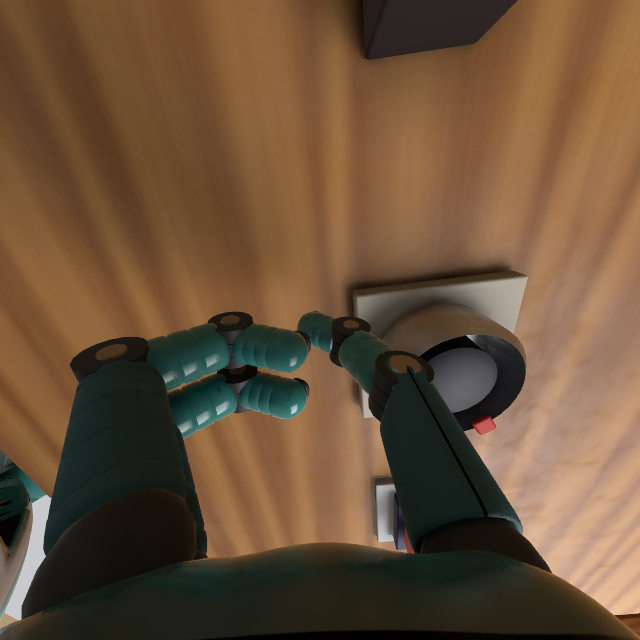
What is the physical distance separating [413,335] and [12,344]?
11.38 inches

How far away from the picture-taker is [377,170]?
136 mm

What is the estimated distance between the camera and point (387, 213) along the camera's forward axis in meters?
0.146

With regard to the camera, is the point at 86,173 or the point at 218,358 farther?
the point at 86,173

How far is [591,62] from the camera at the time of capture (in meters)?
0.119

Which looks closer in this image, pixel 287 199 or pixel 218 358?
pixel 218 358

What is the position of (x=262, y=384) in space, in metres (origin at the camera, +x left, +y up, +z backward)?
(0.022, -0.025, -0.093)

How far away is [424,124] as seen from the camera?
128 millimetres

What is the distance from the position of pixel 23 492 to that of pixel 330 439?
63.3 centimetres

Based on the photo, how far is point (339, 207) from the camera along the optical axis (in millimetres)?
144

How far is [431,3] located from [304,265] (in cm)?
11.8

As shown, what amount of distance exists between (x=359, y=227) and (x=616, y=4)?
0.148m

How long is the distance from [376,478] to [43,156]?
359 mm

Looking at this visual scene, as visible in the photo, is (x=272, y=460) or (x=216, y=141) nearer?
(x=216, y=141)

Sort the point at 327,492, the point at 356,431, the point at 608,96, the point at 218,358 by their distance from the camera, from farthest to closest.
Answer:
the point at 327,492, the point at 356,431, the point at 608,96, the point at 218,358

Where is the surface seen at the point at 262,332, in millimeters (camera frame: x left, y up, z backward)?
(20, -4, -83)

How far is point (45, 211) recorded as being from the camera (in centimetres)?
14.2

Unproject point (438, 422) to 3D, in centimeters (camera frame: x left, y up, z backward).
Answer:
(-3.0, -2.6, -6.1)

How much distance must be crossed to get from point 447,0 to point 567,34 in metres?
0.081

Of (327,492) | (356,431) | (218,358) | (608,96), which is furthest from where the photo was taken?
(327,492)

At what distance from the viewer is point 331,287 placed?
16.6 cm

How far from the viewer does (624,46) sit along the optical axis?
0.116 meters

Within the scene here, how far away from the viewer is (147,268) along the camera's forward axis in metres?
0.158
